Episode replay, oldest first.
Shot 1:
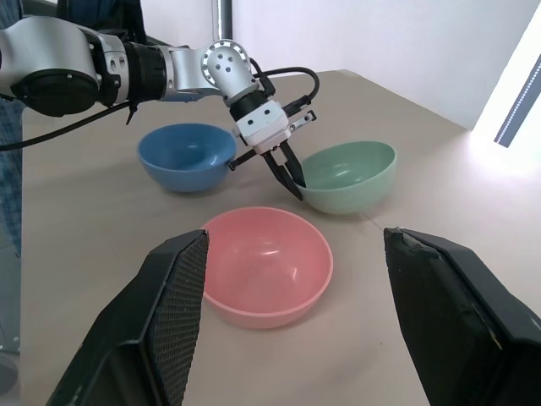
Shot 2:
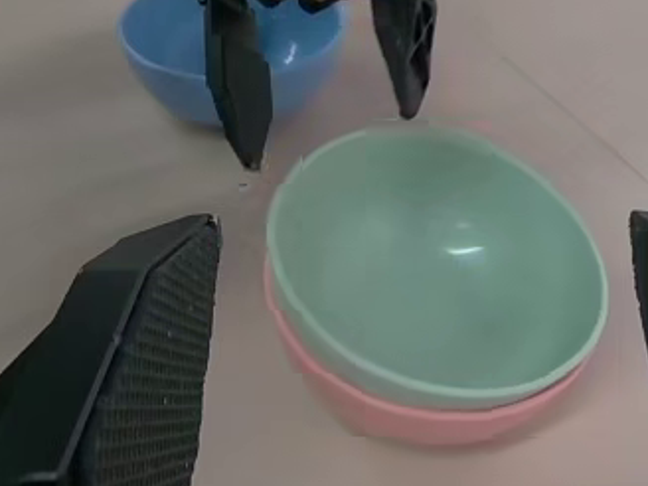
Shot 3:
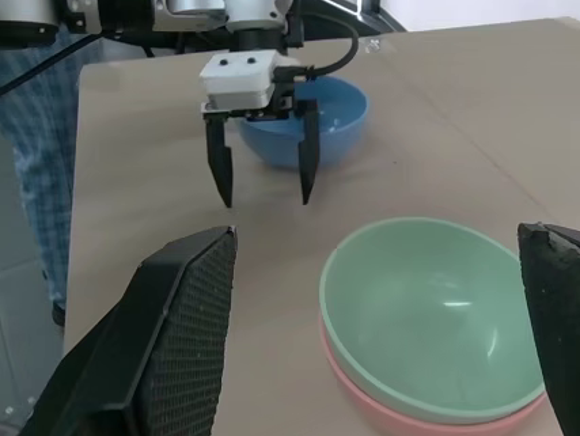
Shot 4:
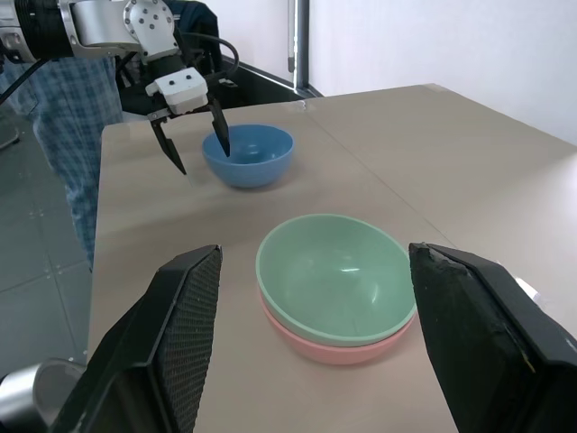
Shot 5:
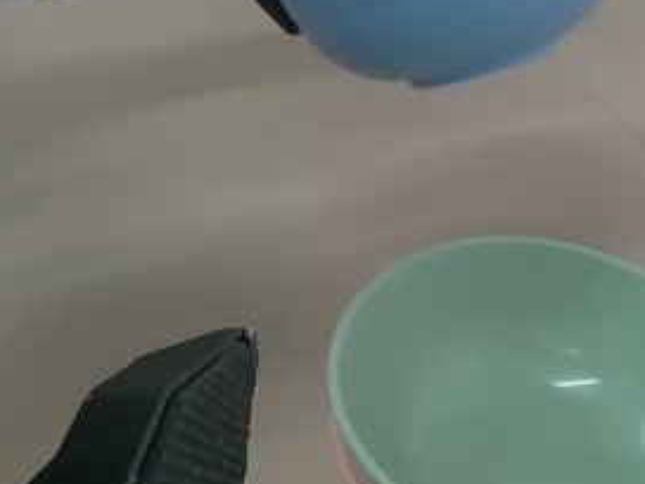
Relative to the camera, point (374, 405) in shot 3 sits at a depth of 274 mm.
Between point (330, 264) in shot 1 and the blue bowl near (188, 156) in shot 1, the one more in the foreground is point (330, 264) in shot 1.
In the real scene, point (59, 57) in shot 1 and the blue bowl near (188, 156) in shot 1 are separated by 229 mm, point to point.
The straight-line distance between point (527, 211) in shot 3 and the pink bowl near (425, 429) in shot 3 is 251 mm.
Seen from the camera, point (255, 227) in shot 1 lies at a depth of 364 mm.
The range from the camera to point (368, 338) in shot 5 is 323 mm.
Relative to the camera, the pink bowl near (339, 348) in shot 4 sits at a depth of 254 mm.
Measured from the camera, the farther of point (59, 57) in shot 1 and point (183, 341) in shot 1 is point (59, 57) in shot 1.
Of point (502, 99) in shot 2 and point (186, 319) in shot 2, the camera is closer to point (186, 319) in shot 2.
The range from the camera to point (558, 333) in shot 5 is 352 mm.
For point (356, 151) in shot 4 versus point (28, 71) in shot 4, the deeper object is point (356, 151) in shot 4.
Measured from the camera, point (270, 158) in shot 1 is 392 mm away.
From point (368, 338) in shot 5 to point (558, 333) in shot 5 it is 80 mm.
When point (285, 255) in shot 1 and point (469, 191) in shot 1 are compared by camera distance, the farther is point (469, 191) in shot 1.
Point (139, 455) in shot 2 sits 73 mm from the camera.
